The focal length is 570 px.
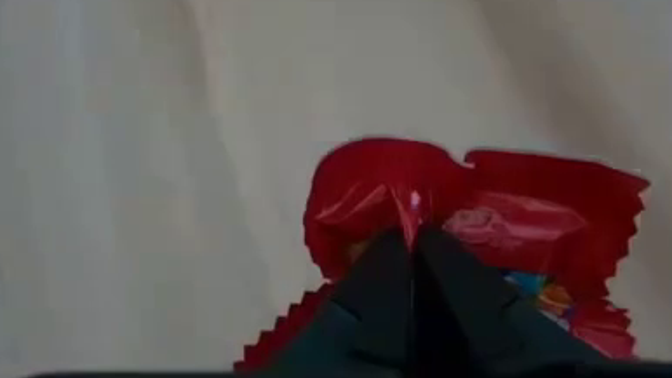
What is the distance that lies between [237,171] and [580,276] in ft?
0.409

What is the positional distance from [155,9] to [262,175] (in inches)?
3.43

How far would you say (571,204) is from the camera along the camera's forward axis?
0.108 m

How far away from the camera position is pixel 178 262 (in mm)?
190

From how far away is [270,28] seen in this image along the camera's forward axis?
0.721ft

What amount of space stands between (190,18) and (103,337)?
0.123 m

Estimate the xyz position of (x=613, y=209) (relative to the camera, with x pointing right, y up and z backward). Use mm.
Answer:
(53, -4, -107)

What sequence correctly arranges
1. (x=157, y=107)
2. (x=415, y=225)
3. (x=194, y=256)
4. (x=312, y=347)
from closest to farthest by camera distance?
(x=312, y=347), (x=415, y=225), (x=194, y=256), (x=157, y=107)

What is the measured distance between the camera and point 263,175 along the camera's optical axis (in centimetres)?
19.9

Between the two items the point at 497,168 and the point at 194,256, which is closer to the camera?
the point at 497,168

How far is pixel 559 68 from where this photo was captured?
20.6 cm

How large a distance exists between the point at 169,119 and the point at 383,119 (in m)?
0.079

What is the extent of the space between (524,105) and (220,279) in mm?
122

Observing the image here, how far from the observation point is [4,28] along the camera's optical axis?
0.228 meters

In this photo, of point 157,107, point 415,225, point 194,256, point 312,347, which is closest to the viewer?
point 312,347

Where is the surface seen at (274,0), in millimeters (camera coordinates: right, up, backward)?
(-25, 76, -224)

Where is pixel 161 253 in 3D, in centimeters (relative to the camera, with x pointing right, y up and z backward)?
(-5.8, -2.1, -19.1)

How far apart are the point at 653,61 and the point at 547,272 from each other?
5.48 inches

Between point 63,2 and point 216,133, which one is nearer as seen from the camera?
point 216,133

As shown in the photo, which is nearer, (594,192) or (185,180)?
(594,192)

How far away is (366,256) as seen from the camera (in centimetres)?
8.9

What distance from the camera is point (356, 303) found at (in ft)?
0.239

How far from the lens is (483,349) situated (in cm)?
6.2
